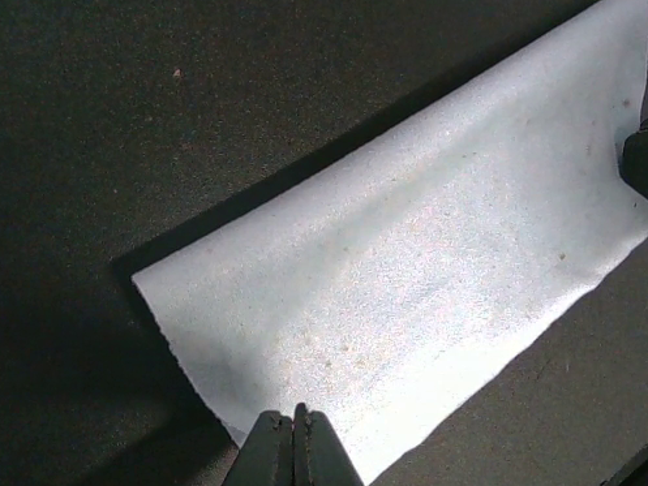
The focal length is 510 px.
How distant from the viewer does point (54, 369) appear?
8.3 centimetres

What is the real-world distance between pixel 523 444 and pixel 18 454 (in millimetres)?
128

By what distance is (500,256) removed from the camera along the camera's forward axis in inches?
5.04

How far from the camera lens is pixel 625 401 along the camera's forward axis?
0.169 metres

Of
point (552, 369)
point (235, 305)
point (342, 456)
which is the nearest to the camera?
point (342, 456)

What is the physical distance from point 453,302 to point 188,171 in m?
0.068

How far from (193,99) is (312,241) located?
3.4cm

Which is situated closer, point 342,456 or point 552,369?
point 342,456

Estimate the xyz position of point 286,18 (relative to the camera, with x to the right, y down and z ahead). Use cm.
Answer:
(-0.7, -4.2, 9.6)

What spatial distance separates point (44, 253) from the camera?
0.263 feet

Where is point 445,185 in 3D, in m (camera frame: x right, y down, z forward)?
(0.027, -0.013, 0.116)

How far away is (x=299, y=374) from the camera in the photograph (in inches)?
4.07

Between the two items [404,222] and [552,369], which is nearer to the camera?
[404,222]

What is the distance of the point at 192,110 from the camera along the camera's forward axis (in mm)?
90

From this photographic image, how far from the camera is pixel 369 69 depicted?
107 millimetres

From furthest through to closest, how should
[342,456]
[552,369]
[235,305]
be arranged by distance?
[552,369], [235,305], [342,456]

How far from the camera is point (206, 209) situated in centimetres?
9.3

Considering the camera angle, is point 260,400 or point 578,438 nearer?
point 260,400

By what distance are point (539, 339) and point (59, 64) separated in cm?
13.2

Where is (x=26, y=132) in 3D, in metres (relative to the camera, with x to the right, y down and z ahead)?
(-0.046, -0.017, 0.077)

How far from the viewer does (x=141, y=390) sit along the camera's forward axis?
9.1 centimetres

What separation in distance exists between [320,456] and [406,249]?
0.053 meters

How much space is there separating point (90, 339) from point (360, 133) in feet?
0.216
